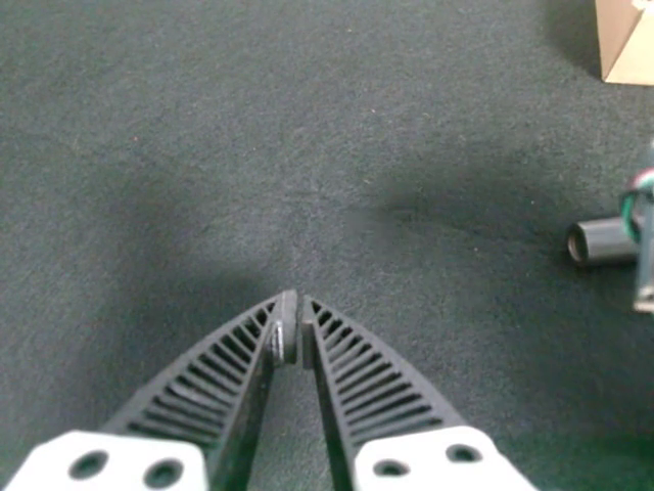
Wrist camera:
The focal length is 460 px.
The distance from the camera to the dark tube at (598, 242) is 17.3 cm.
As the crow flies, the dark tube at (598, 242) to the spot at (145, 140) is 21.6 cm.
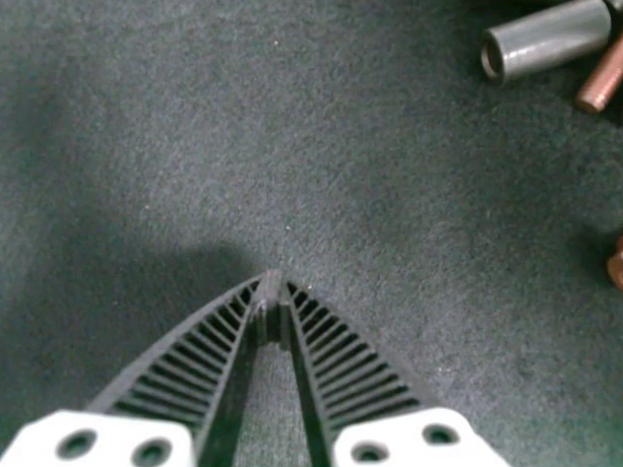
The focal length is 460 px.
The distance from the camera to the sleeve at (545, 38) is 13.7 cm.
As the crow flies, the sleeve at (545, 38) to the spot at (436, 21) is 3.7 cm.
